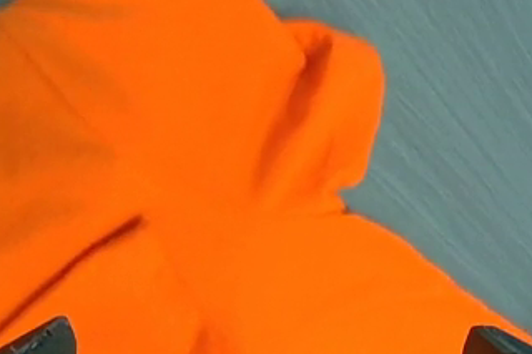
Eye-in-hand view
In this picture, how far from the camera is the cloth seen at (127, 153)?
=> 26.2cm.
In this wrist-cam shot, is the cloth seen at (127, 153) right of the fingers?
=> No.
